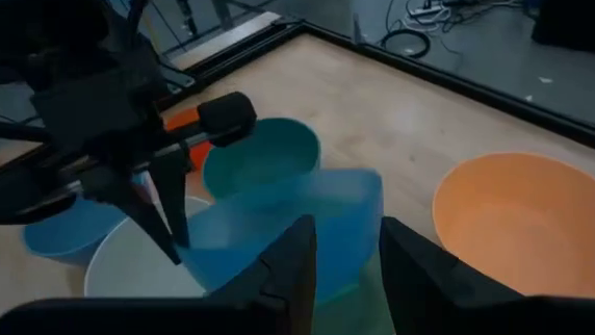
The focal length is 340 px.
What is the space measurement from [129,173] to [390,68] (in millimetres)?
520

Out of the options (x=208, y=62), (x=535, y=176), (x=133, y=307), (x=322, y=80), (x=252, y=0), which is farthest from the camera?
(x=252, y=0)

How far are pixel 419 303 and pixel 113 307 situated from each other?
0.056m

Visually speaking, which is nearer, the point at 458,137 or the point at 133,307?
the point at 133,307

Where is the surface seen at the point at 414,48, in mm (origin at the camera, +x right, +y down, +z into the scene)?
(749, -760, 2136)

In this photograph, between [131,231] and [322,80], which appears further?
[322,80]

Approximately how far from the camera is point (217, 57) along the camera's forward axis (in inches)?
30.09

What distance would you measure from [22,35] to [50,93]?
0.125 ft

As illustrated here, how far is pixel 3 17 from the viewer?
190 millimetres

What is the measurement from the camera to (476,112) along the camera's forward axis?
503 millimetres

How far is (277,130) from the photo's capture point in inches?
19.02

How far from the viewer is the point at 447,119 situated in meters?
0.507

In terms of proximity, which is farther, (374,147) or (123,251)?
(374,147)

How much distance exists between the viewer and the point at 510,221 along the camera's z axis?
374 mm

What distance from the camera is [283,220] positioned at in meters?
0.304

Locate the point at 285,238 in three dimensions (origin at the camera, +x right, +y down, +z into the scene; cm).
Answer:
(-0.3, 1.8, 8.7)

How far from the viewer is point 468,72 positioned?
1.879m

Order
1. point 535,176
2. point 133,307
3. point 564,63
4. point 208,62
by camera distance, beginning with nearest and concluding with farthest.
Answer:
point 133,307, point 535,176, point 208,62, point 564,63

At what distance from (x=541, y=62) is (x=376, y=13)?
1243 millimetres

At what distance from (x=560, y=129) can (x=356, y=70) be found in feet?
1.133

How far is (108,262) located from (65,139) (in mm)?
236

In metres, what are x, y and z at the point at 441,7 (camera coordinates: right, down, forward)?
(1.046, -1.157, 2.412)

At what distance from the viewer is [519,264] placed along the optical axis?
1.110ft
